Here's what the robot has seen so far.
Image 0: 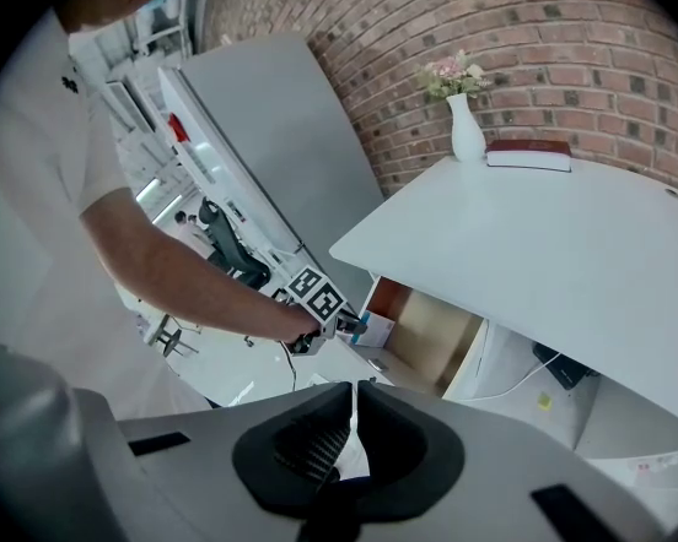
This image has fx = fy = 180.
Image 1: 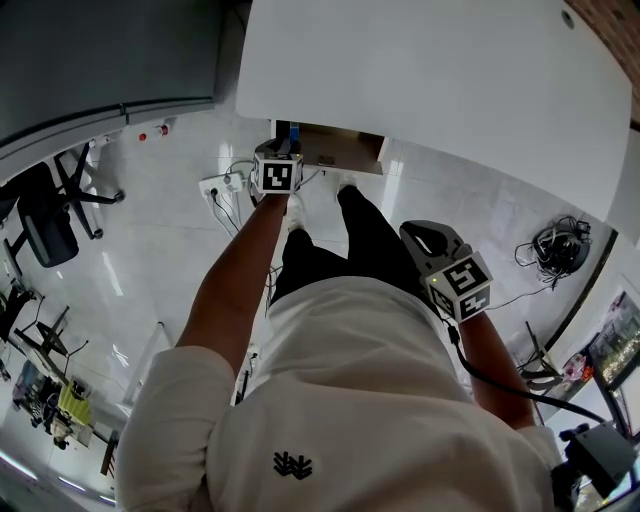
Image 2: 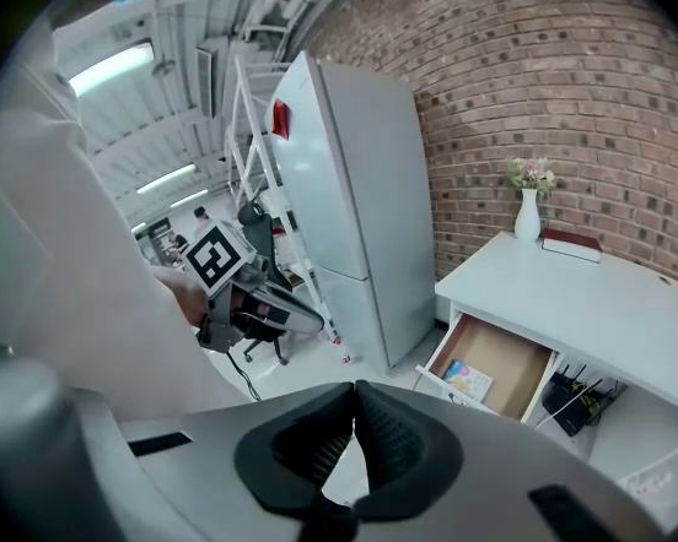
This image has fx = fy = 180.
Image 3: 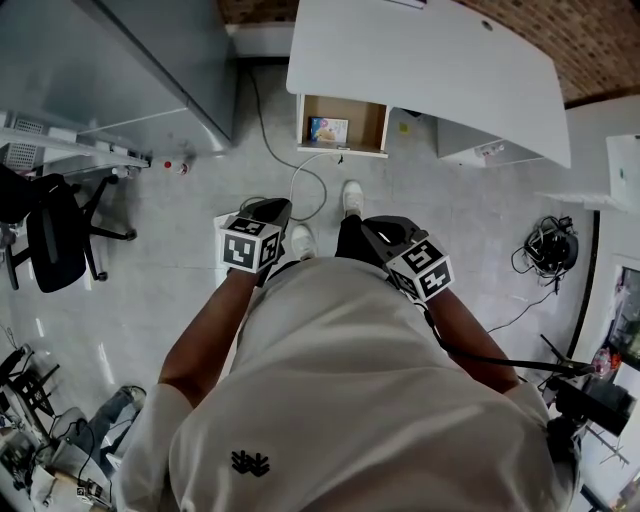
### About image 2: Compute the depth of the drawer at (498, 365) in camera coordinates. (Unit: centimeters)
I'd estimate 41.0 cm.

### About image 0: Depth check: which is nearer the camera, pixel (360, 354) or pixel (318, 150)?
The closer one is pixel (360, 354).

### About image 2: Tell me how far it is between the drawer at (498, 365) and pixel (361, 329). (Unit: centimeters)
Looks like 71.7 cm.

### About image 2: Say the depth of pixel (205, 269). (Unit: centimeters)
I'd estimate 19.0 cm.

